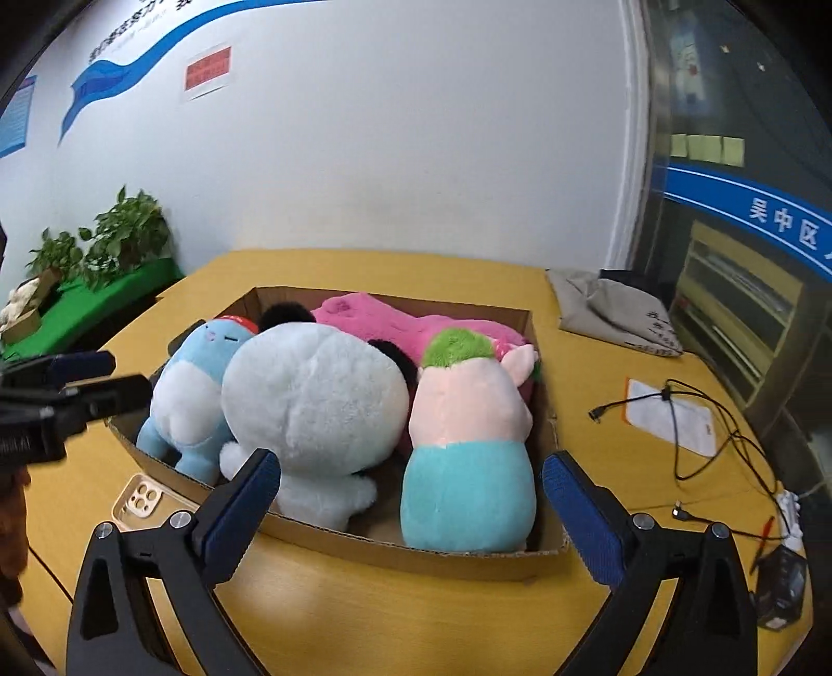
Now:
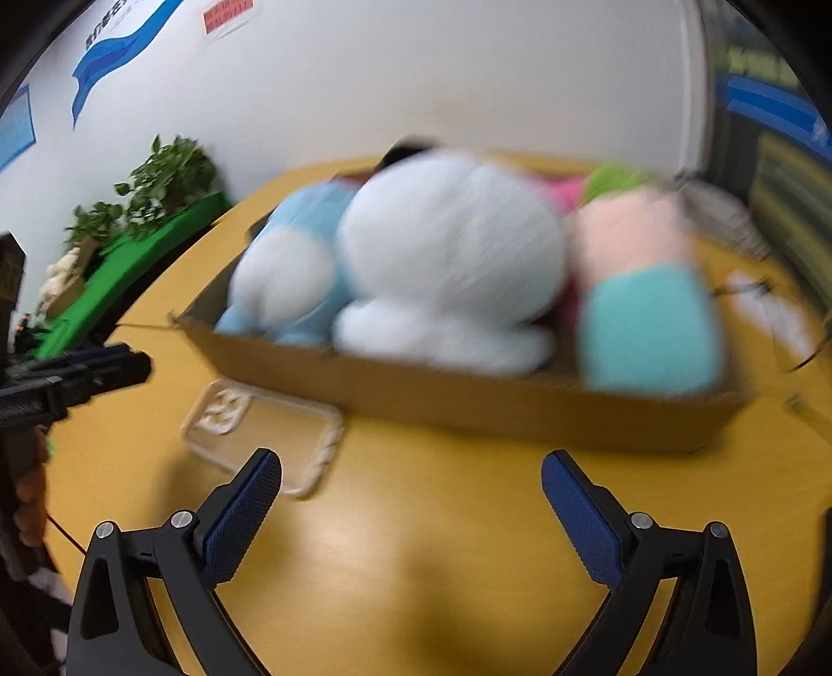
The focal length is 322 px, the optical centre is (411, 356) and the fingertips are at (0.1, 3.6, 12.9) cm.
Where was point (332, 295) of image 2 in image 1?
[217, 432]
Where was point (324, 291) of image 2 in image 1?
[212, 428]
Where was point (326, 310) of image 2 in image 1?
[214, 442]
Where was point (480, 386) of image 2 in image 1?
[305, 528]
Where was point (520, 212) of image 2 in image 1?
[344, 394]
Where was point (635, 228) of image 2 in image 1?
[461, 398]
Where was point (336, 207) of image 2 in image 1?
[234, 345]
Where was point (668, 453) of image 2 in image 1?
[494, 576]
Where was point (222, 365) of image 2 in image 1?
[143, 463]
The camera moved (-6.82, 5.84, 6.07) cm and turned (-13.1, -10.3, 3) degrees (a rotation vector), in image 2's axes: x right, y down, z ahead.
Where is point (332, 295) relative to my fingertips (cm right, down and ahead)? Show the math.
Match in image 1: (217, 432)
Lens distortion: too large to triangulate
Depth by eye ~ 23.4 cm
Right of the camera ~ -5.9 cm
Down from the camera ~ -4.6 cm
From the fingertips = (right, down, depth) - fingertips = (-5.9, -4.6, 23.4) - (0.1, 3.6, 12.9) = (-6.0, -8.2, 10.5) cm
Would the fingertips close on that exact spot? no
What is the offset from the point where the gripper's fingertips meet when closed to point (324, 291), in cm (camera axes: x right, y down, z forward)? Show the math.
Match in image 1: (212, 428)
Lens distortion: too large to triangulate
Depth by eye ~ 23.1 cm
Right of the camera ~ -6.5 cm
Down from the camera ~ -4.8 cm
From the fingertips = (right, down, depth) - fingertips = (-6.5, -4.8, 23.1) - (0.1, 3.6, 12.9) = (-6.6, -8.4, 10.2) cm
Would the fingertips close on that exact spot? no
